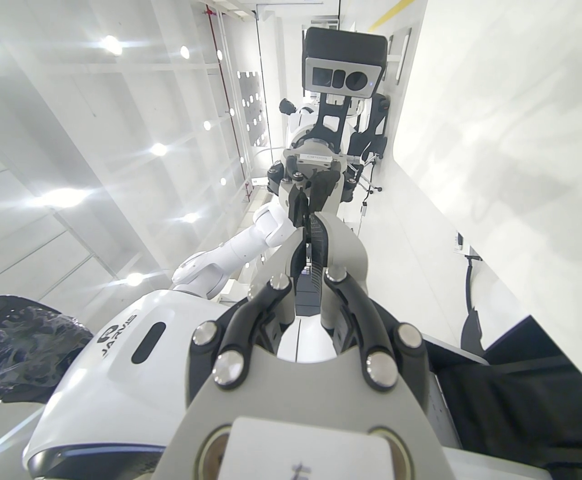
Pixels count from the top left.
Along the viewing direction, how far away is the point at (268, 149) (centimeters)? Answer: 742.0
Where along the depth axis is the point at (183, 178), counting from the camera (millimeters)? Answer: 5319
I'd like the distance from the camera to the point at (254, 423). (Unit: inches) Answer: 1.9
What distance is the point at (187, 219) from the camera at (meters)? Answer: 5.609
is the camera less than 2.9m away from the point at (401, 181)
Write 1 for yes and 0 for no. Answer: 1
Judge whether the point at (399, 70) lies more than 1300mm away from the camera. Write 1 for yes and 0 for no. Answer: 1
